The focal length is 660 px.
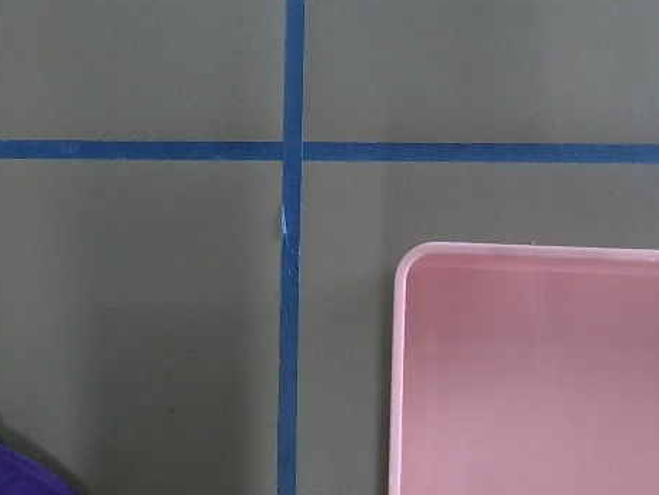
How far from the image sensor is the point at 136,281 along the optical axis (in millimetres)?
355

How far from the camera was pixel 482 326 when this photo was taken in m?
0.349

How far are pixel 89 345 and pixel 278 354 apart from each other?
103 mm

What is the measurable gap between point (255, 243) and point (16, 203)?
0.133 m

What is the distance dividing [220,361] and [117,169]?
118mm

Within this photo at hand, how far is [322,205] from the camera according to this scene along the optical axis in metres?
0.352

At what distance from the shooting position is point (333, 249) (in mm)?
353

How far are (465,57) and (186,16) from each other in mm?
150

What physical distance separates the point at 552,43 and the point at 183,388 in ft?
0.879

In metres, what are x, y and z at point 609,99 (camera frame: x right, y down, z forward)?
(0.146, -0.077, 0.349)

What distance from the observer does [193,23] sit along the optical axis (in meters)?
0.353

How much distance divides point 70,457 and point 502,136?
289 mm

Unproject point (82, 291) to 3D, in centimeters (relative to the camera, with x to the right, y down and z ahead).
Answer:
(-13.4, 2.4, 35.6)

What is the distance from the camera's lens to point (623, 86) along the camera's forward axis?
34.8 centimetres

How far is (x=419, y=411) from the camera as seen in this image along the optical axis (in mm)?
351

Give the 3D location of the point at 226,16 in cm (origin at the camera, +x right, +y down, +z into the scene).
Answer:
(-5.5, -12.4, 35.2)

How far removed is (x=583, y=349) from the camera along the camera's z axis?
1.144 feet

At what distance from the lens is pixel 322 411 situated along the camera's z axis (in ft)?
1.160
